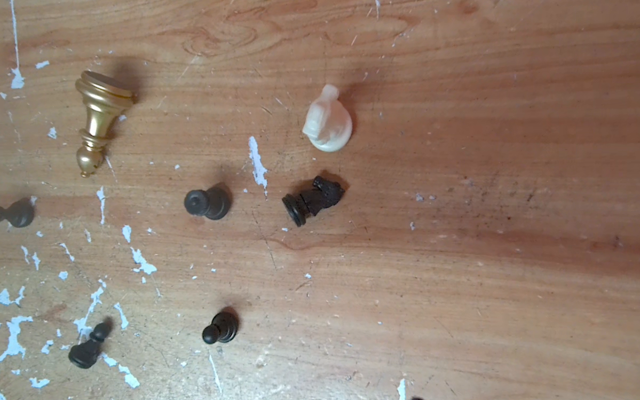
> Please tell me whether the cream knight seen at [325, 122] or the surface at [131, 147] is farther from the camera.
The surface at [131, 147].
> Let me know the depth of the surface at [110, 252].
Approx. 217 mm.
> From this vantage point, how far off is the surface at [548, 178]?
Approx. 185 mm.
> For my depth test, please say which of the surface at [181, 80] and the surface at [547, 391] is the farther object.
The surface at [181, 80].
> the depth at the surface at [378, 80]?
Approx. 201 mm.
> Tell me the distance from the viewpoint to the surface at [382, 215].
Approx. 196 mm.
